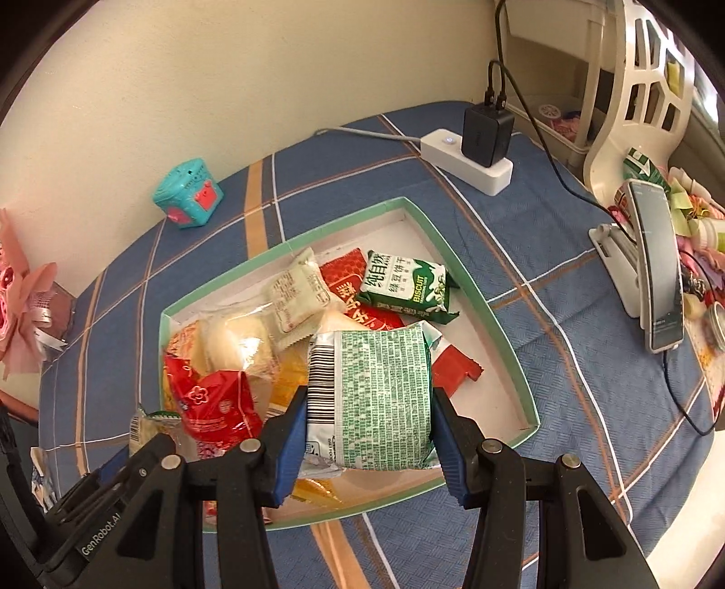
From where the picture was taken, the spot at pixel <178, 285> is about 298 mm away.
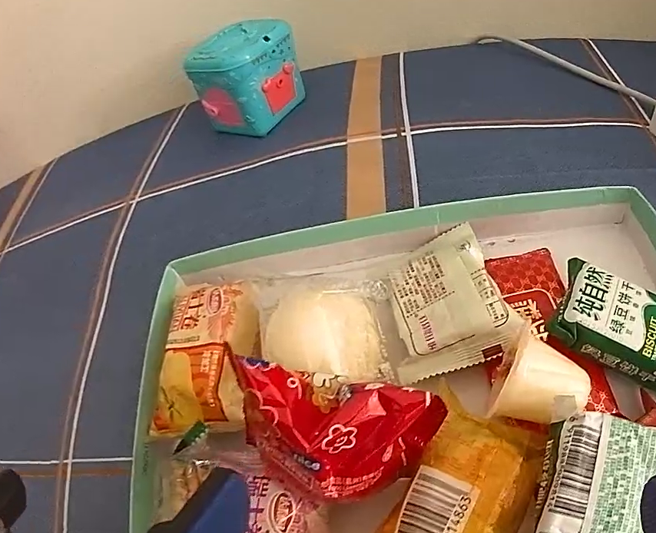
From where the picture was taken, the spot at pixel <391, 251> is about 276 mm away.
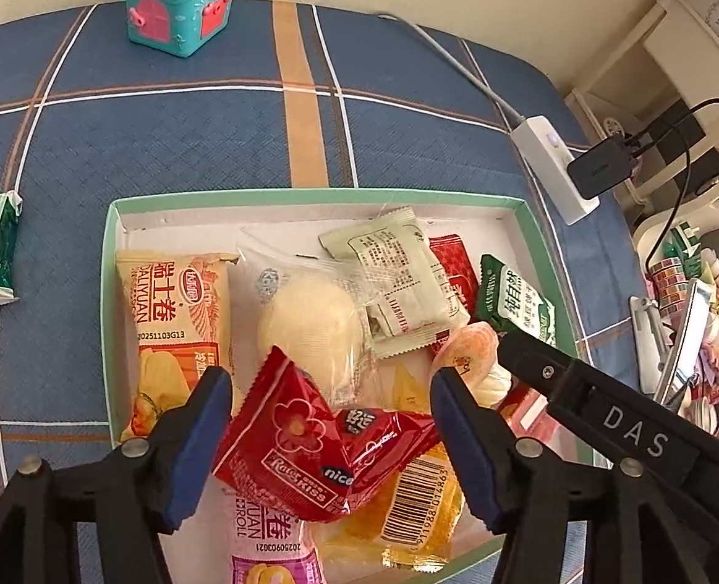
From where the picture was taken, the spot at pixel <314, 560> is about 140 mm away.
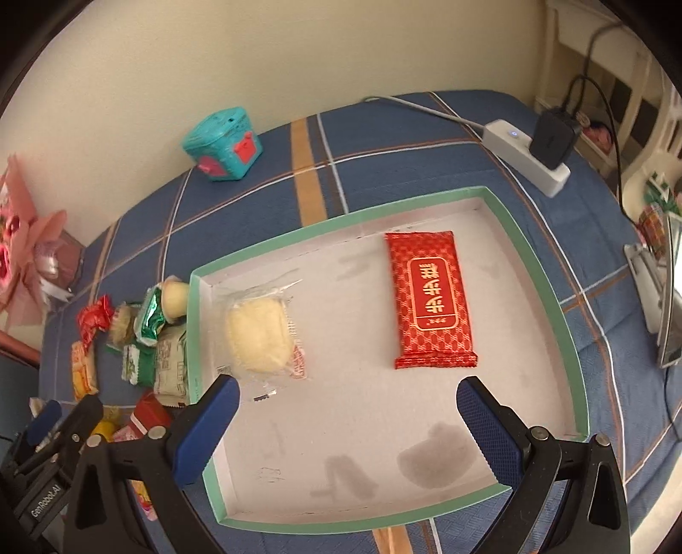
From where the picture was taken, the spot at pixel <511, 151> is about 226 mm away.
